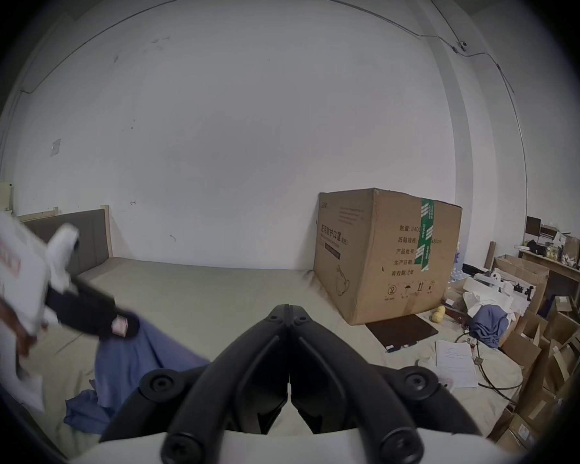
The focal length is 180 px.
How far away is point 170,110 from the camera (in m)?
0.875

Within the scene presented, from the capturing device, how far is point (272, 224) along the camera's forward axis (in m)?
1.117

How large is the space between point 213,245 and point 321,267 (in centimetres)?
66.4

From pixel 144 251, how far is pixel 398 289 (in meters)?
1.469

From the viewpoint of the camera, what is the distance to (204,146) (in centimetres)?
96.8

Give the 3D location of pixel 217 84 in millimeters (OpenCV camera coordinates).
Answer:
(-478, -972, 895)

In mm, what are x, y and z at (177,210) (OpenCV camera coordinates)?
(-704, -134, 1008)

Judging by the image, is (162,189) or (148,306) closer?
(148,306)

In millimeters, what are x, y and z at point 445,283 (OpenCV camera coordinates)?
(742, 244, 648)

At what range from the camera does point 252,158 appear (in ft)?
3.376

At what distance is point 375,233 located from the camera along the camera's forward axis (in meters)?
0.549

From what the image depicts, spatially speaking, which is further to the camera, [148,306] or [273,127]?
[273,127]

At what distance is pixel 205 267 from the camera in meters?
1.041

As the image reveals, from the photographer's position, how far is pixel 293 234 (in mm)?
1147

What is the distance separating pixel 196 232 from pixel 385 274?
3.421 ft

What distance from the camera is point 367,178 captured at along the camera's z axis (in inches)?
45.28

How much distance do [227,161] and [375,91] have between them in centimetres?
121.0

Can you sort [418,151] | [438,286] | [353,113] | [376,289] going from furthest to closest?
[418,151] > [353,113] > [438,286] > [376,289]

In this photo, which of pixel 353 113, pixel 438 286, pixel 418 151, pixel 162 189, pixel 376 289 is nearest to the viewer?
pixel 376 289

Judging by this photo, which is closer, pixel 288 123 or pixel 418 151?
pixel 288 123

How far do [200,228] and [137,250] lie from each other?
53.7 centimetres

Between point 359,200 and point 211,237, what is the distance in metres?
0.871

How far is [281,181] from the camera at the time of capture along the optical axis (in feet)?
3.541
